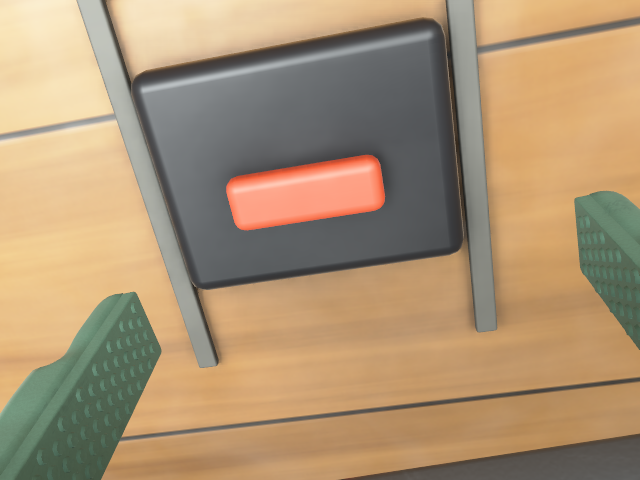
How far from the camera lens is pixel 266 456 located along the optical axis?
10.59 inches

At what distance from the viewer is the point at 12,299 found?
0.782ft

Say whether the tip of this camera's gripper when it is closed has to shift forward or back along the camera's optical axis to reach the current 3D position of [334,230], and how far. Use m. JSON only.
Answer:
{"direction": "forward", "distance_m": 0.052}

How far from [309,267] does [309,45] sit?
7.5 cm

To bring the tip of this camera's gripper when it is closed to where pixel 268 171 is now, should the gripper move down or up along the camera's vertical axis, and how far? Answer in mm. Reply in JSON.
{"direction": "up", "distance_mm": 32}

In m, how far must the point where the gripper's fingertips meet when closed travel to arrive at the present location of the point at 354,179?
0.04

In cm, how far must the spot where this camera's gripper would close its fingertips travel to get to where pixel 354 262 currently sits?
5.7

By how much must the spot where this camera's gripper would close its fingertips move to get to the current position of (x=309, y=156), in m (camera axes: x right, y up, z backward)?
(-0.011, 0.037, -0.041)

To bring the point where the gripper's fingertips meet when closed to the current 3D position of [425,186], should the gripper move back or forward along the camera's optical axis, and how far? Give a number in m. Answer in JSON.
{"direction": "forward", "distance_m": 0.043}

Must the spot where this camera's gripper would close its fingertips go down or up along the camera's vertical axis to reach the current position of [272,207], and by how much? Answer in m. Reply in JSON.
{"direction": "up", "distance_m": 0.020}

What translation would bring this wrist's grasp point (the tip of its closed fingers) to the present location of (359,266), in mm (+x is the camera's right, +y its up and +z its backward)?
(6, 1, -59)

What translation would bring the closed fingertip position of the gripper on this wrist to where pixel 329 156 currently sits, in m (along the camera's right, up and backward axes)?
(-0.005, 0.037, -0.040)

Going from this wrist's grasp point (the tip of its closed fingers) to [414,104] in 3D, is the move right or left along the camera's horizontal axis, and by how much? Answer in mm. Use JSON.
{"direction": "right", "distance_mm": 21}

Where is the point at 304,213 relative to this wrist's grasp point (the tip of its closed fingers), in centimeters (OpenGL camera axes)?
(-1.3, 1.9, -3.9)

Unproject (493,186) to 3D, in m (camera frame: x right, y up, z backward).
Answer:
(0.061, 0.019, -0.209)

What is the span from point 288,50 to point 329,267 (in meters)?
0.07

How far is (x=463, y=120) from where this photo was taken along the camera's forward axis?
0.20 meters

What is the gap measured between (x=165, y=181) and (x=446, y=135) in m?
0.09

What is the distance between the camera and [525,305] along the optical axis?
22.9cm

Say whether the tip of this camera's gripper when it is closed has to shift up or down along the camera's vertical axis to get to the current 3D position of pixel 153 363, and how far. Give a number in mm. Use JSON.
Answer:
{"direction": "down", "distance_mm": 22}
